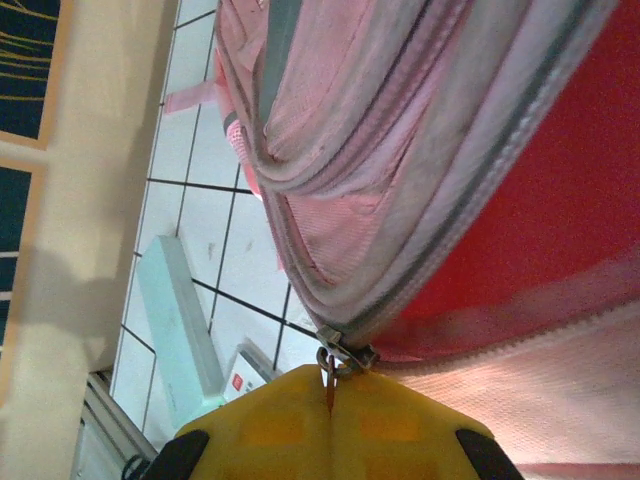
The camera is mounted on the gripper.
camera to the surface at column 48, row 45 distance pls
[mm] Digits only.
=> 495
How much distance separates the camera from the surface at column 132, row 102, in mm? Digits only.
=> 571
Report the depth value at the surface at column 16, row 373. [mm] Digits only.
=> 529
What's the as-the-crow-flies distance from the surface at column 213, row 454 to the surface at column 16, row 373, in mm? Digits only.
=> 631
